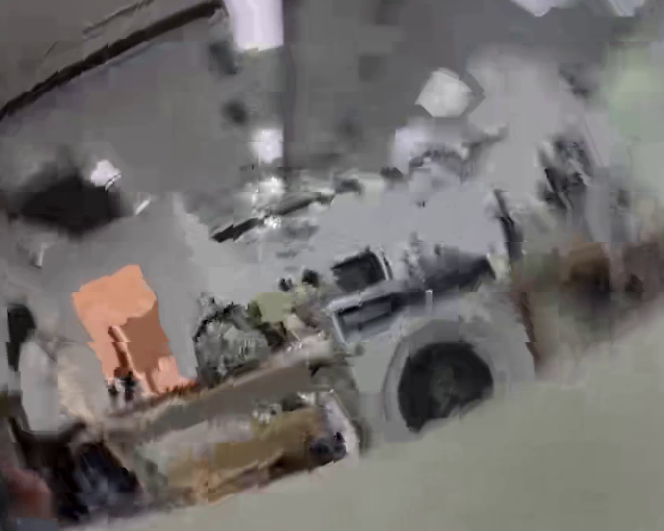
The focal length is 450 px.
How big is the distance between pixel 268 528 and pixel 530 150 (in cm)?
713.1

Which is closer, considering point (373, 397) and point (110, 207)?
point (373, 397)

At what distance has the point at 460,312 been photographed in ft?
4.752

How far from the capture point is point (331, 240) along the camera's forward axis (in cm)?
825.0

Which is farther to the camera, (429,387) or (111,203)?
(111,203)

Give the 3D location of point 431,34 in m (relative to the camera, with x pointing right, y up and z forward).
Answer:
(1.863, 3.977, 7.154)

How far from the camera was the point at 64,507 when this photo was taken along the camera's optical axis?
2.791 metres

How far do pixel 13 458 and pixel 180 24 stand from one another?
14.631ft

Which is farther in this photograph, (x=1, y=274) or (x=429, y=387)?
(x=1, y=274)

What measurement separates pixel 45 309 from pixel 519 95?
25.565 ft

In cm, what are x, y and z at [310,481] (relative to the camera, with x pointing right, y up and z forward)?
(-2.9, -41.1, 79.3)

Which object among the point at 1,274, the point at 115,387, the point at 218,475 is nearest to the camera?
the point at 218,475

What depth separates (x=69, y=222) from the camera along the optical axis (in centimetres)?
529.6

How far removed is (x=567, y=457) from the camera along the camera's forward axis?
0.576 meters

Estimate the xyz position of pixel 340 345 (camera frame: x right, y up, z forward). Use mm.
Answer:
(28, -250, 1406)

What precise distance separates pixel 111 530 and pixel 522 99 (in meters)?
7.351

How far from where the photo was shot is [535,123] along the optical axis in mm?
6378

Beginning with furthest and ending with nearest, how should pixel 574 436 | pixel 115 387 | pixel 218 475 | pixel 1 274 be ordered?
pixel 1 274 → pixel 115 387 → pixel 218 475 → pixel 574 436

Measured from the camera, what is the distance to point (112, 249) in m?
6.028

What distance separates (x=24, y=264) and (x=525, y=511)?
683.6cm

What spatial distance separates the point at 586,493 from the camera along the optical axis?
471mm

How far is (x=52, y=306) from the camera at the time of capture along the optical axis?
5.738 metres

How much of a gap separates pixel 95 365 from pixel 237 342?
544.3 centimetres
